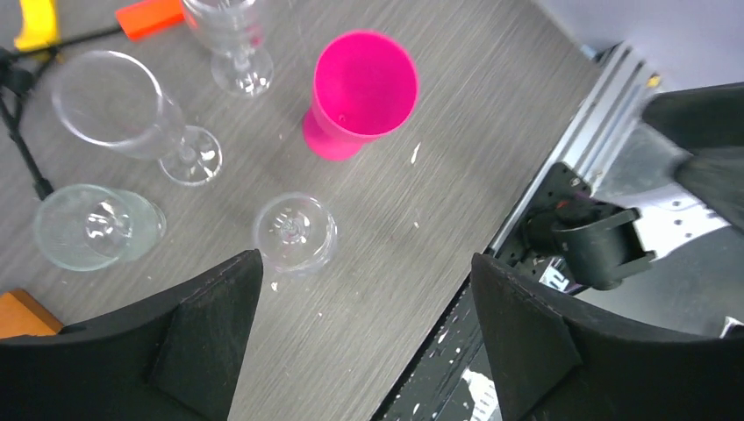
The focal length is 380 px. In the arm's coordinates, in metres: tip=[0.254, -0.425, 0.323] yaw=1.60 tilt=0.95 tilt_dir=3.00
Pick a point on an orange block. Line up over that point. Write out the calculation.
Orange block: pixel (26, 319)
Spot straight below the gripper: (323, 247)
Offset right in the image ≈ -0.266 m
Offset up in the image ≈ -0.072 m
Image right, in the arm's axes = (cos(yaw), sin(yaw)) = (cos(1.60), sin(1.60)) = (-0.029, 1.000)
Image up, in the arm's axes = (-sin(yaw), cos(yaw)) = (-1.000, -0.029)
Move = offset right × image right + offset up × image up = -0.266 × (-0.029, 1.000) + (-0.072) × (-1.000, -0.029) = (0.080, -0.264) m
New position = tip + move = (0.254, -0.425) + (0.080, -0.264) = (0.334, -0.689) m
Distance to move = √(0.080² + (-0.264)²) = 0.276 m
Lined up before the move (within 0.02 m)? 0.276 ≥ 0.02, so no
